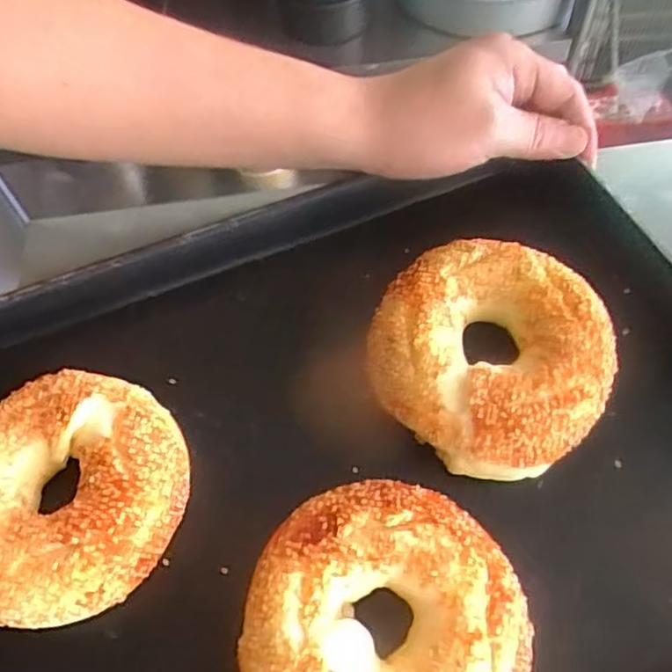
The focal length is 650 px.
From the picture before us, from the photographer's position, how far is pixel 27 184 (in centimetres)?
146.3

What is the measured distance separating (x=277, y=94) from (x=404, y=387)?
5.98 inches

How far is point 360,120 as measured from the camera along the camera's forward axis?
32.8cm

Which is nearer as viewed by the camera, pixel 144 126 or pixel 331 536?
pixel 331 536

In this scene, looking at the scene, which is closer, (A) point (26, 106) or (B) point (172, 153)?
(A) point (26, 106)

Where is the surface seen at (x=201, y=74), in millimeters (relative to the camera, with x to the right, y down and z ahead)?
(-63, -124, 309)

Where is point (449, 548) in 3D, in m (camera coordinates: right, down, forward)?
(0.045, 0.084, 0.257)

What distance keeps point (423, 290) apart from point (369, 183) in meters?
0.090

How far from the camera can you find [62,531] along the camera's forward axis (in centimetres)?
26.6

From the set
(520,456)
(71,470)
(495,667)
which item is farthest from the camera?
(71,470)

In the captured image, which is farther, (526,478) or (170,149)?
(170,149)

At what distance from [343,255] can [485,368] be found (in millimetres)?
141

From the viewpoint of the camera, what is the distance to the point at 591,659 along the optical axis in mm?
264

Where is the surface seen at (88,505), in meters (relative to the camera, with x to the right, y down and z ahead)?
(-0.102, 0.070, 0.270)

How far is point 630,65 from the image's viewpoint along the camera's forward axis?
1.349 m

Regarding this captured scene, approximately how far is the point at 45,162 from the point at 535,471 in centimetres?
140.2

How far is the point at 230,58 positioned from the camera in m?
0.319

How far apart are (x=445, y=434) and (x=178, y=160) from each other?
0.194 meters

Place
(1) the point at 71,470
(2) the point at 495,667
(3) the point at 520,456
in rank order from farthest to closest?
(1) the point at 71,470 > (3) the point at 520,456 > (2) the point at 495,667

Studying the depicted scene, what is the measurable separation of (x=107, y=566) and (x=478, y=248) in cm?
22.3

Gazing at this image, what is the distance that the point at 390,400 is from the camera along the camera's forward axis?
1.000 feet

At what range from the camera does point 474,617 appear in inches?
9.65

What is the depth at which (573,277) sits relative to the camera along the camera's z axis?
31.7 cm
